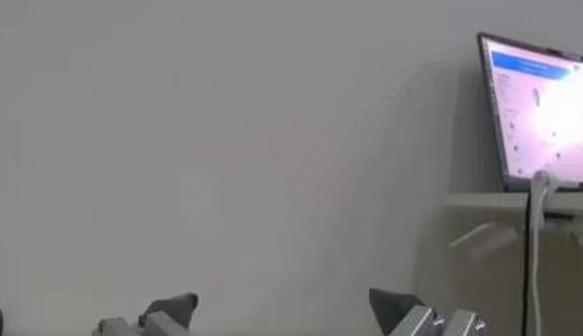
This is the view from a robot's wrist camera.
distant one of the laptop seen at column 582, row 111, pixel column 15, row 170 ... laptop seen at column 582, row 111
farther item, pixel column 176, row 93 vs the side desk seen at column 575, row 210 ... pixel column 176, row 93
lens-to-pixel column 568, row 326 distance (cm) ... 59.7
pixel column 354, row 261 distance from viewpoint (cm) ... 64.2
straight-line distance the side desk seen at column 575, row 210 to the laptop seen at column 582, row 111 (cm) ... 31.2
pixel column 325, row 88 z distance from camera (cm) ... 64.2
